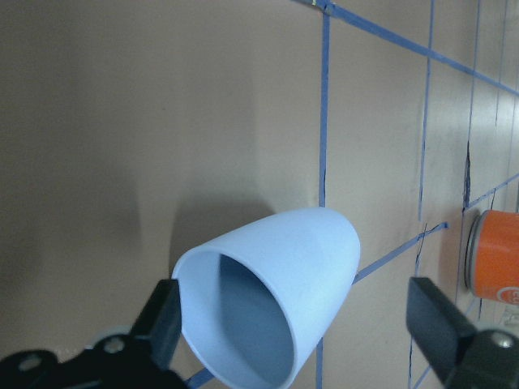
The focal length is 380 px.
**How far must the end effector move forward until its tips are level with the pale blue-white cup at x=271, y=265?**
Approx. 0.014 m.

